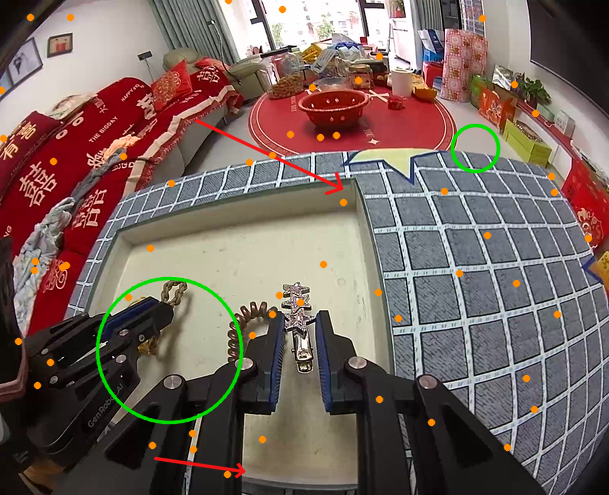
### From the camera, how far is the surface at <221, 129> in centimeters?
approximately 180.1 cm

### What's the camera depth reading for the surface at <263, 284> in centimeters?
approximately 18.4 cm

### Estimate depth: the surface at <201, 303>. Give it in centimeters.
approximately 18.6 cm

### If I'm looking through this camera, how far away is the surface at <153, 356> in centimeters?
approximately 16.5 cm

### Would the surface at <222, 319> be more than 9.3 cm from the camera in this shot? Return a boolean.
true

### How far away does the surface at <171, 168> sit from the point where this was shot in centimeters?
approximately 107.8 cm

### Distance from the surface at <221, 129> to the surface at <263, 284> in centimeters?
approximately 212.0 cm

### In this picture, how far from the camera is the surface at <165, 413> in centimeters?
approximately 4.7 cm

